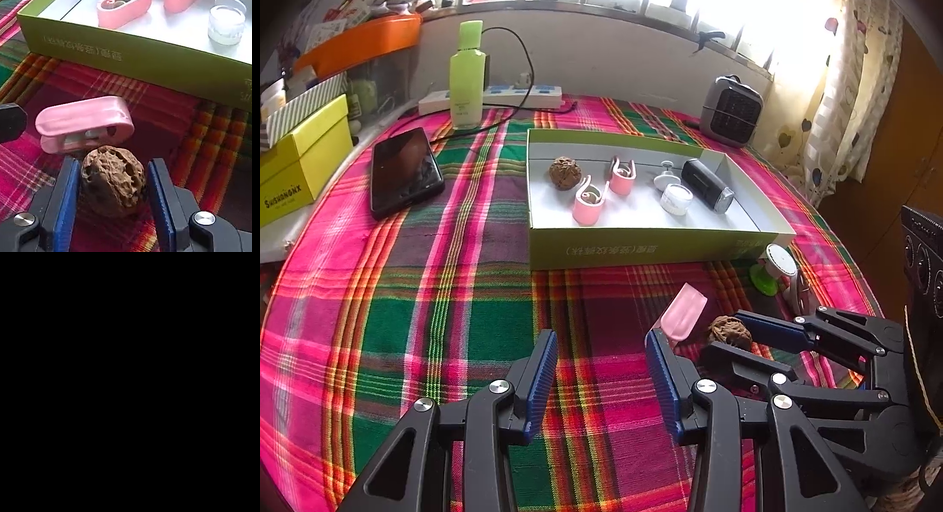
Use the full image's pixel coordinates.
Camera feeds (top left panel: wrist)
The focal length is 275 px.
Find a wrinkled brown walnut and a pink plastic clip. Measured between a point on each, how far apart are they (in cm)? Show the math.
Wrinkled brown walnut: pixel (113, 183), depth ≈ 10.4 cm
Pink plastic clip: pixel (83, 124), depth ≈ 12.9 cm
Offset across the image ≈ 2.5 cm
Depth offset = 12.9 - 10.4 = 2.5 cm
Total distance = √(offset across the image² + depth offset²) = √(2.5² + 2.5²) = 3.5 cm
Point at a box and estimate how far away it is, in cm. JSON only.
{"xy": [157, 61], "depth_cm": 15.1}
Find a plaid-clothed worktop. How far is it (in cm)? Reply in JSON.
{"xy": [4, 187], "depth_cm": 13.6}
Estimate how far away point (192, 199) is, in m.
0.089
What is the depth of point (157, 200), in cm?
9.2
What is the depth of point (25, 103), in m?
0.173
